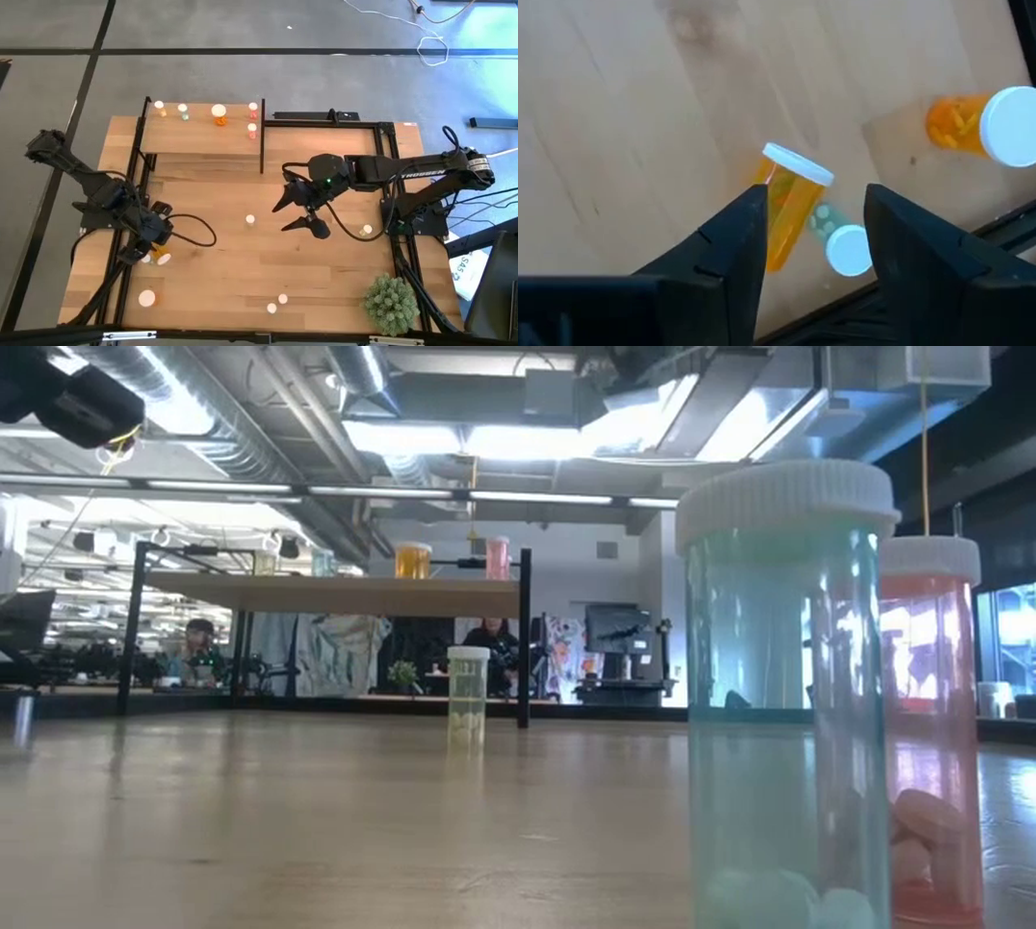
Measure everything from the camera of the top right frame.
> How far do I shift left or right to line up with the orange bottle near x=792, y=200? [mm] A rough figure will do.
Approximately 3 mm to the left.
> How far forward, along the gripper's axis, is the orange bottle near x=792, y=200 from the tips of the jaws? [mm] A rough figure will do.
It's 91 mm.
